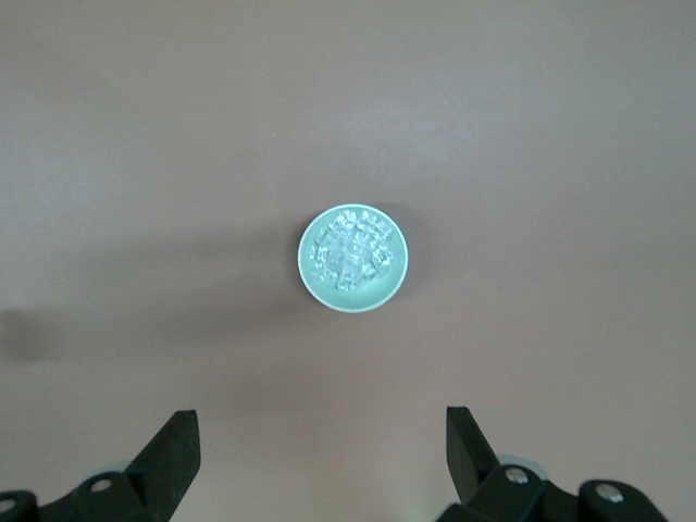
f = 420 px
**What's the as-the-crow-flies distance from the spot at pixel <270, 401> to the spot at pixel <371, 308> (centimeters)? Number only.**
22.1

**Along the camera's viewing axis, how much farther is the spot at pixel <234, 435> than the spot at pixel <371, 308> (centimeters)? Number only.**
9.4

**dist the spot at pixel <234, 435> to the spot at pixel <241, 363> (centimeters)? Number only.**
11.7

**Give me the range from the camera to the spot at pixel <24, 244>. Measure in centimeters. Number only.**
56.4

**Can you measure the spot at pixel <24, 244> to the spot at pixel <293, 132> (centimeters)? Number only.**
39.5

